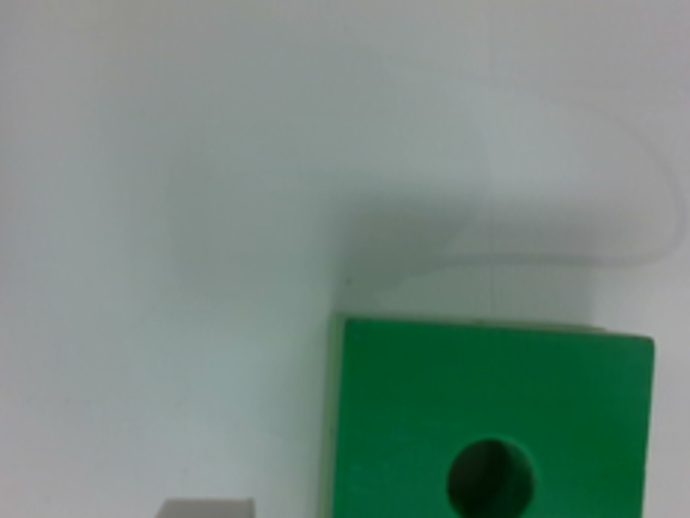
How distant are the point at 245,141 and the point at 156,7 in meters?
0.033

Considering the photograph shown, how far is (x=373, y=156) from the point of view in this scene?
19.3 centimetres

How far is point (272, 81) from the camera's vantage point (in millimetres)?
191

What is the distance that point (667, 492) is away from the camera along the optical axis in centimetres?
19.9

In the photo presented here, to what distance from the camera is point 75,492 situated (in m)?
0.187

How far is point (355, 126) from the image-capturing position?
0.633 ft

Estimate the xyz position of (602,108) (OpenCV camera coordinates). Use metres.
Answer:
(0.054, -0.032, 0.198)

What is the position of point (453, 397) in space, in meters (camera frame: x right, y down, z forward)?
(0.020, 0.025, 0.166)

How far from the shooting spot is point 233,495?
19.0 centimetres

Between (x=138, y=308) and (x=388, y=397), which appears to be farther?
(x=138, y=308)

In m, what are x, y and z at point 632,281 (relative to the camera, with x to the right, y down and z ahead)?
(0.061, 0.005, 0.199)

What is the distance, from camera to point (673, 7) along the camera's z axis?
0.655ft

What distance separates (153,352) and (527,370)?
0.076 metres

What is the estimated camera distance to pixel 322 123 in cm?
19.2

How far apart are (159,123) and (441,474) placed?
0.091 meters

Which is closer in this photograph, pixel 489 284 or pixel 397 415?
pixel 397 415

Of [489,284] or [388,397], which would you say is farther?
[489,284]

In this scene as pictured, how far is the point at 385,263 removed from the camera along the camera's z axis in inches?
7.62

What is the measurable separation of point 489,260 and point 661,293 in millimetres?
38

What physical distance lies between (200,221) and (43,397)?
4.9cm

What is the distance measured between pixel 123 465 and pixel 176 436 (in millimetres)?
13
